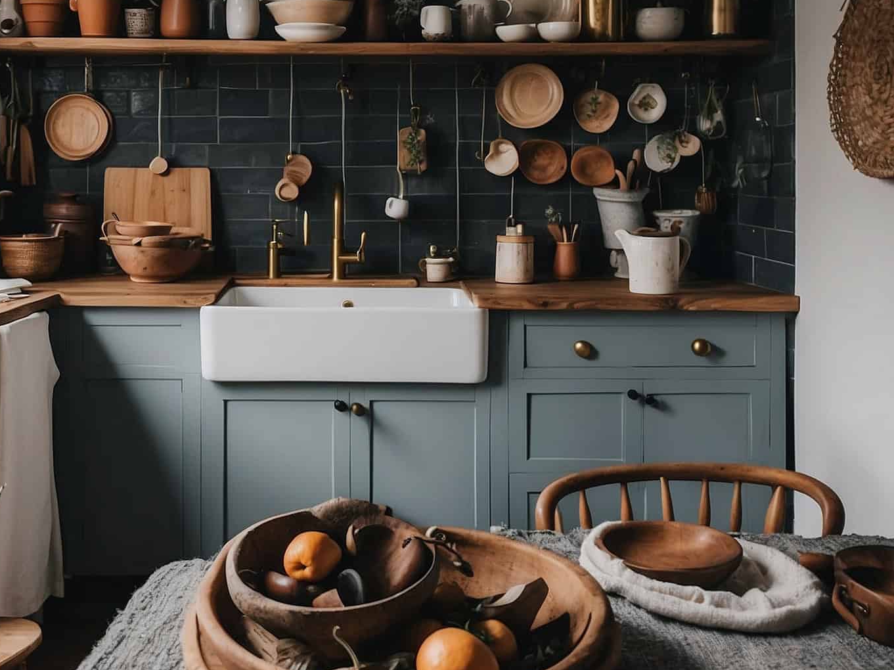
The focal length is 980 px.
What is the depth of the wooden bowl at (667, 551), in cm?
114.5
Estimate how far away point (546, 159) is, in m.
3.406
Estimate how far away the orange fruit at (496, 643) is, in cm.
84.0
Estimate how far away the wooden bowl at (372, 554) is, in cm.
82.4
